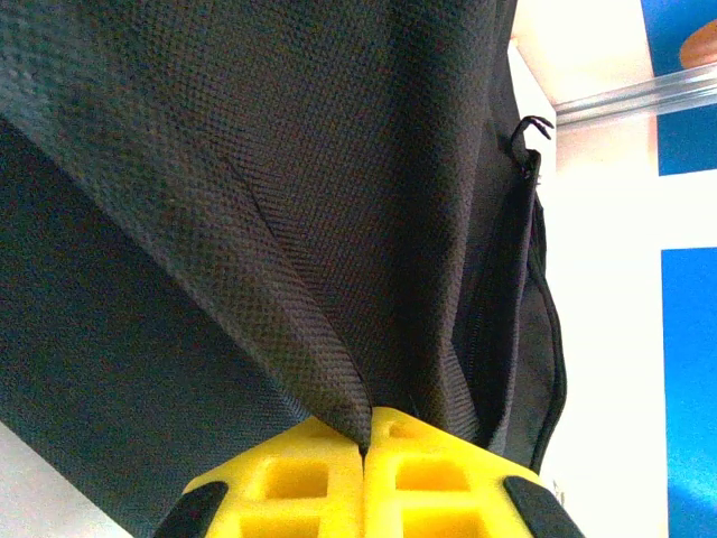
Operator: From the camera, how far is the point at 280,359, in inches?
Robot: 3.0 in
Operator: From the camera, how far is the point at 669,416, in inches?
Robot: 23.4 in
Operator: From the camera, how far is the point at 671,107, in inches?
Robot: 25.3 in
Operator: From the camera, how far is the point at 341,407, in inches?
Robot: 3.0 in
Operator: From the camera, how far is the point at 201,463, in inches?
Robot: 4.5 in
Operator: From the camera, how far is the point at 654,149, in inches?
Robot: 25.7 in
